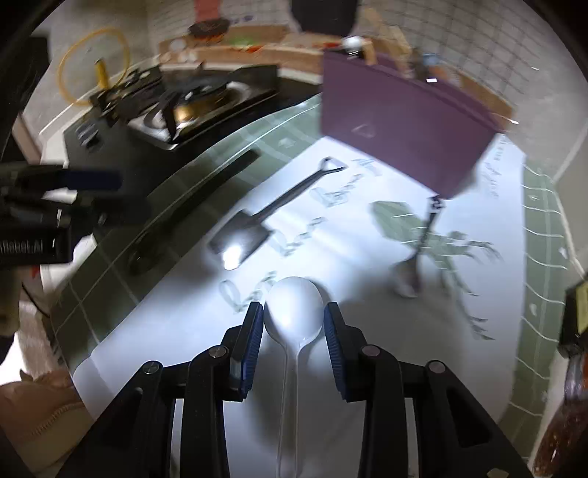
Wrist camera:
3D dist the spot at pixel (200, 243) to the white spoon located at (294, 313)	97 millimeters
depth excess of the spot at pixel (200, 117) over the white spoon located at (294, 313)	140 millimeters
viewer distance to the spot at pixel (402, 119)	168 millimeters
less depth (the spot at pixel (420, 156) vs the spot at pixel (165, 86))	the spot at pixel (420, 156)
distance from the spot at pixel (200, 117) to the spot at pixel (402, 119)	254 millimeters
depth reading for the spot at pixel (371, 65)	141 millimeters
